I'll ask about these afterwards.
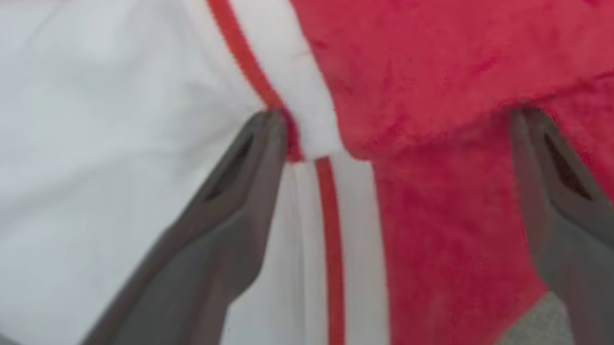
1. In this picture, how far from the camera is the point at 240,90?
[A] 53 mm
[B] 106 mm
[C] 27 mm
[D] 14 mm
[B]
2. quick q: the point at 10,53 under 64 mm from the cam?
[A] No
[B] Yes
[A]
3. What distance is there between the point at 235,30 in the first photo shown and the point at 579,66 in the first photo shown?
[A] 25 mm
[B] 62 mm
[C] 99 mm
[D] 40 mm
[B]
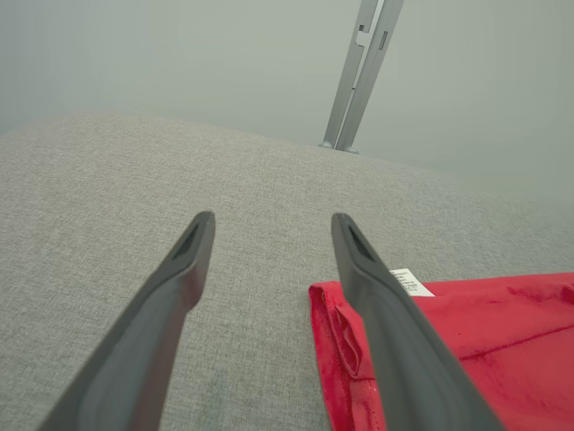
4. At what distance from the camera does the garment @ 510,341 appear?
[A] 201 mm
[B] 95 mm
[A]
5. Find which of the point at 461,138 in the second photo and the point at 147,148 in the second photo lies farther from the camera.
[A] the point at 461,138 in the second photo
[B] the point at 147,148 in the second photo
[A]
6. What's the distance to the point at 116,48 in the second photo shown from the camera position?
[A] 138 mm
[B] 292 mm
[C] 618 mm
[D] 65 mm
[C]
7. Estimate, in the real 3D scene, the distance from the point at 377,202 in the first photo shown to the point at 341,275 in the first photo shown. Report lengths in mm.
16 mm.
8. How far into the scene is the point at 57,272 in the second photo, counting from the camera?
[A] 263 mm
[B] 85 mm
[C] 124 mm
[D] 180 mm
[D]
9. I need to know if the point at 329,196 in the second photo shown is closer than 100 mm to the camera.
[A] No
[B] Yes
[A]
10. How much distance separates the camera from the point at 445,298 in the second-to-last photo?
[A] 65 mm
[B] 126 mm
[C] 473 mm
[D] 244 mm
[B]
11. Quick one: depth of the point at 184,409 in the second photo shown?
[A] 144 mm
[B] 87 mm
[A]
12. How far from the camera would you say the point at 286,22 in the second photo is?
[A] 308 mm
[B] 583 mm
[B]
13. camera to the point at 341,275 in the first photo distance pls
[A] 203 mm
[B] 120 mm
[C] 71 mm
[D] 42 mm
[B]
